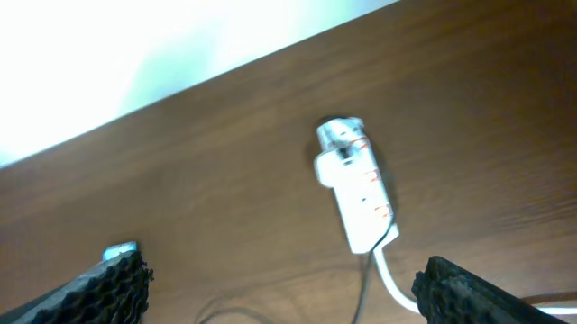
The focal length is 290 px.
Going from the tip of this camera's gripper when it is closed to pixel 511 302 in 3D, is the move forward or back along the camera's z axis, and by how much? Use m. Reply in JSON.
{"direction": "back", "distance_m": 0.032}

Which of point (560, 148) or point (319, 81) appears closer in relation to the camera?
point (560, 148)

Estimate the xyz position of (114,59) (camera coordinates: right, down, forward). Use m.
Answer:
(-0.292, -0.172, 0.492)

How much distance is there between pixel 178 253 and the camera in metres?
0.516

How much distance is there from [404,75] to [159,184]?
492mm

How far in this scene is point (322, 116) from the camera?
51.2 centimetres

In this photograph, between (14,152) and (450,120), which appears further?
(14,152)

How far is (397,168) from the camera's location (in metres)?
0.453

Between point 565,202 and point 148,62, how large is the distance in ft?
2.197

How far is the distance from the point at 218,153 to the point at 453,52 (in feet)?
1.450

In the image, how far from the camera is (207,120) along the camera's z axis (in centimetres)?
57.8

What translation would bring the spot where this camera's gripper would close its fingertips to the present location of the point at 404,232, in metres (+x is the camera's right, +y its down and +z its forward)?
(0.173, 0.070, 0.331)

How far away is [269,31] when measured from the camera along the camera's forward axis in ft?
1.711

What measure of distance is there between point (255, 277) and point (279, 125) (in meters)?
0.262

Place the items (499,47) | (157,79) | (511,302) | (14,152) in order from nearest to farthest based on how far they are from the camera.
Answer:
(511,302) → (499,47) → (157,79) → (14,152)

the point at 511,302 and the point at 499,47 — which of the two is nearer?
the point at 511,302

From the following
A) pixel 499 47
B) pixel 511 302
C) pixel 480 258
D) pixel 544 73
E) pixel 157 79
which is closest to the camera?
pixel 511 302

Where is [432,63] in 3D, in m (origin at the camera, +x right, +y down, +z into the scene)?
(0.243, -0.162, 0.484)

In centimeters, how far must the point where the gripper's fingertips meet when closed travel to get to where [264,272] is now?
39.9

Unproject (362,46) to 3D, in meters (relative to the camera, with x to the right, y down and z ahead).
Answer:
(0.139, -0.208, 0.528)

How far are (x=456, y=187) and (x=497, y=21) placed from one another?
290 mm

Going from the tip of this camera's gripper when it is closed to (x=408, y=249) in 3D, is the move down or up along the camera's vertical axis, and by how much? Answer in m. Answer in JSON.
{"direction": "down", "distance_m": 0.093}

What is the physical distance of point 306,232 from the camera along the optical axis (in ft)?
1.526

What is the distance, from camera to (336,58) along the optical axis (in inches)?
21.07

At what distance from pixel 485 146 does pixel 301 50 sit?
35.2cm

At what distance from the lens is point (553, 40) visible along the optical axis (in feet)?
1.450

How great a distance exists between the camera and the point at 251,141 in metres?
0.538
